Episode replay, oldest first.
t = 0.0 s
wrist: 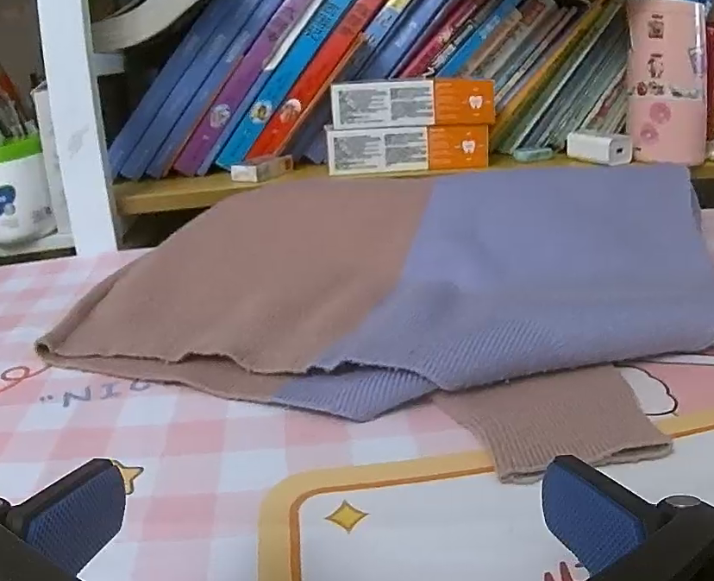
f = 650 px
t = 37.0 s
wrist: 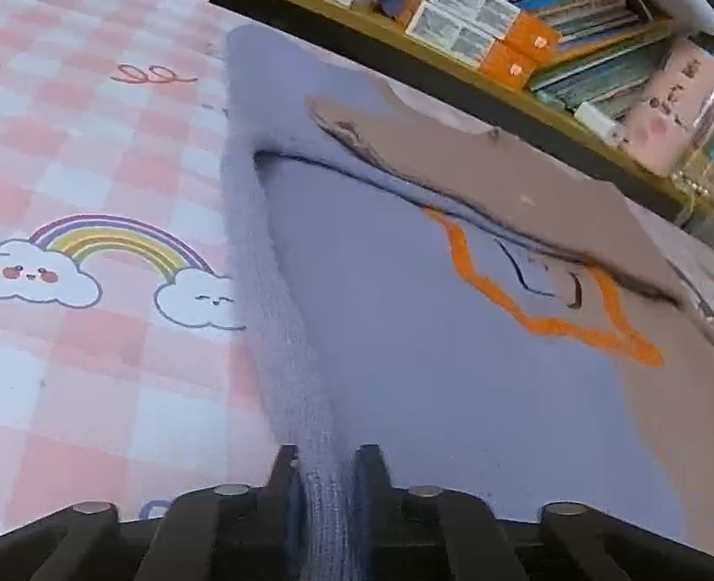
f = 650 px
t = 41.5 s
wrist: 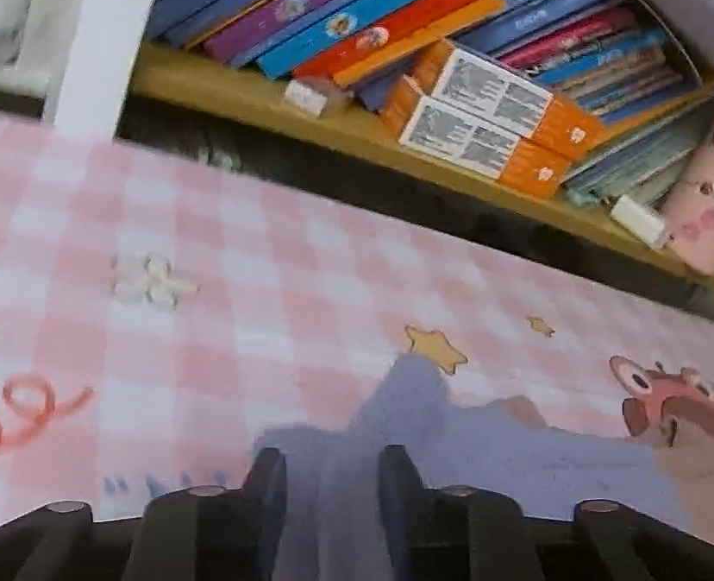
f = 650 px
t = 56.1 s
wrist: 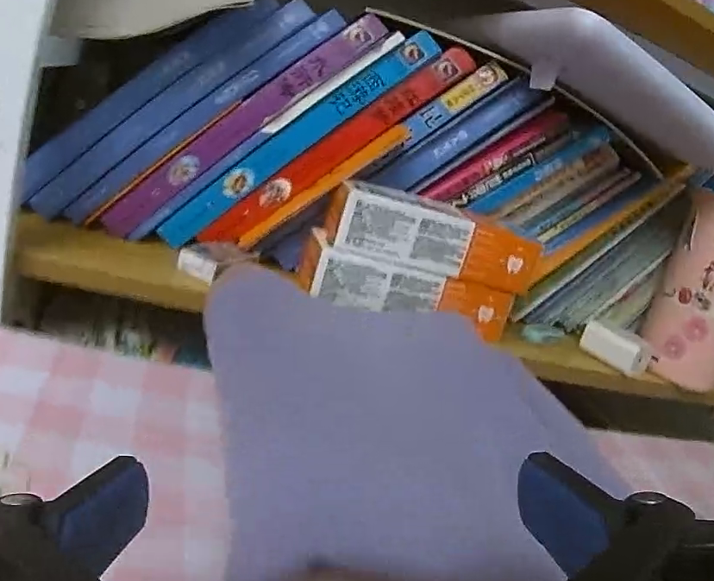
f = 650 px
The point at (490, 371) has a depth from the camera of thirty-four centimetres.
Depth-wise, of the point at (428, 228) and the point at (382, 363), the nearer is the point at (382, 363).
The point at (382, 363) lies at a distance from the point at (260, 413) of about nine centimetres.
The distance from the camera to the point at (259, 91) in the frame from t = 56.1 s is forty-two centimetres.
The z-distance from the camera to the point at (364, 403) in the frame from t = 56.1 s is twenty-seven centimetres.
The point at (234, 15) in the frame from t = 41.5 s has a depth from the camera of forty-two centimetres.
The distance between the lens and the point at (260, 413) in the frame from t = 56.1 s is twenty-four centimetres.
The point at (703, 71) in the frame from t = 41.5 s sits fifty-three centimetres from the camera.
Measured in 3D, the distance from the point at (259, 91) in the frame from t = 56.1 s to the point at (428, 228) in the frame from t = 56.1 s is fifteen centimetres.
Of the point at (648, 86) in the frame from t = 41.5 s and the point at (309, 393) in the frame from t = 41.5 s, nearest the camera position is the point at (309, 393) in the frame from t = 41.5 s.
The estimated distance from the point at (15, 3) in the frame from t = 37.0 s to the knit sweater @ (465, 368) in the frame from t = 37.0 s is thirty-six centimetres.
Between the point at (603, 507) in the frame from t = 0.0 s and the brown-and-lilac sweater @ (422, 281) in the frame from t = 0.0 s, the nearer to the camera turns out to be the point at (603, 507) in the frame from t = 0.0 s.
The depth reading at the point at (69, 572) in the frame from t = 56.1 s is seven centimetres.
